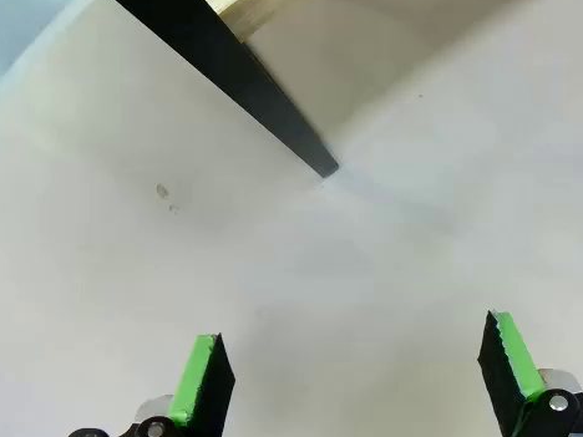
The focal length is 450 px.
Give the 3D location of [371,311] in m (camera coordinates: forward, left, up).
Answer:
(0.233, -0.042, -0.050)

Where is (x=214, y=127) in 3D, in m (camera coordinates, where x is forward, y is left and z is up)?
(0.260, 0.046, 0.053)

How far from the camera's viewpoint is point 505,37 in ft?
0.738

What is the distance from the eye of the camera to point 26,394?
285 millimetres

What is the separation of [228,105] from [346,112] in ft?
0.229

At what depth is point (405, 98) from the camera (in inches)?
9.30

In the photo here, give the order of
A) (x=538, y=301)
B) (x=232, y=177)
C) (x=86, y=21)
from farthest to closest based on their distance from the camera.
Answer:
1. (x=86, y=21)
2. (x=232, y=177)
3. (x=538, y=301)

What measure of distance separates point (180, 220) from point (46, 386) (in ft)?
0.545

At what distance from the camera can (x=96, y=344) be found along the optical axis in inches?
10.64

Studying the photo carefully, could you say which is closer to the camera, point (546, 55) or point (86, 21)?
point (546, 55)

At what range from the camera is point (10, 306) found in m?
0.291

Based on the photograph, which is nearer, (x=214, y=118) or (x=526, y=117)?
(x=526, y=117)

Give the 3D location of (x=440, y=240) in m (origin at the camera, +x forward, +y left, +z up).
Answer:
(0.227, -0.077, -0.012)

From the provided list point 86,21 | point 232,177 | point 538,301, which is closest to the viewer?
point 538,301

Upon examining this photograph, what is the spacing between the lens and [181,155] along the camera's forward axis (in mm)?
264

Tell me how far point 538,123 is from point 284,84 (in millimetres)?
146

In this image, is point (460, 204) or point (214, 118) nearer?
point (460, 204)

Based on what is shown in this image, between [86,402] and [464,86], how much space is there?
12.26 inches

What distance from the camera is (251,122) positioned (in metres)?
0.254

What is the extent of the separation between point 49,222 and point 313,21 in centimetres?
21.9

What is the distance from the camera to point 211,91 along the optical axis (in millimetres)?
262

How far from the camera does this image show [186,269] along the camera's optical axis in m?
0.258

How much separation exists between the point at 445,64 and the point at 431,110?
29 millimetres
